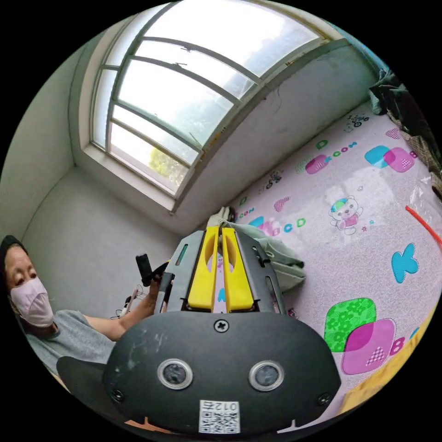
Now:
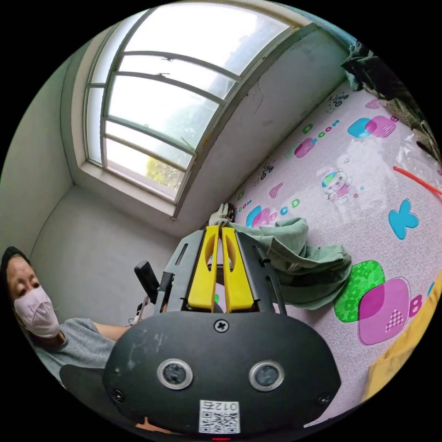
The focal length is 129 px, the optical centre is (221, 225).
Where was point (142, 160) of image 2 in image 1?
[147, 149]
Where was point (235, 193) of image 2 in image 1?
[237, 197]
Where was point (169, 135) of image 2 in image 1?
[177, 128]
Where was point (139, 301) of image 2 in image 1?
[128, 294]
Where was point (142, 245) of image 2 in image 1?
[137, 236]
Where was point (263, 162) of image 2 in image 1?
[270, 170]
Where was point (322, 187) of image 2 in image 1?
[330, 212]
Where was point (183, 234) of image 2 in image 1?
[180, 230]
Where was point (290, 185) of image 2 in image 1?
[297, 201]
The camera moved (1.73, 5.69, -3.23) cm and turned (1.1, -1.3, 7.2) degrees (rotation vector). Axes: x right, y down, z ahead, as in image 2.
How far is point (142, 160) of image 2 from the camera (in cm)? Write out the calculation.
Match in image 1: (147, 149)
Lens distortion: too large to triangulate
Depth by eye ≈ 143.4 cm
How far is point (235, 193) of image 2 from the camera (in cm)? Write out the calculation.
Match in image 1: (237, 197)
Lens distortion: small
With the camera's turn undone = (237, 197) rotated by (-1.1, 1.3, -7.2) degrees = (236, 198)
Parallax in y = 198 - 193 = 5 px, too small to triangulate
Depth by eye ≈ 137.1 cm
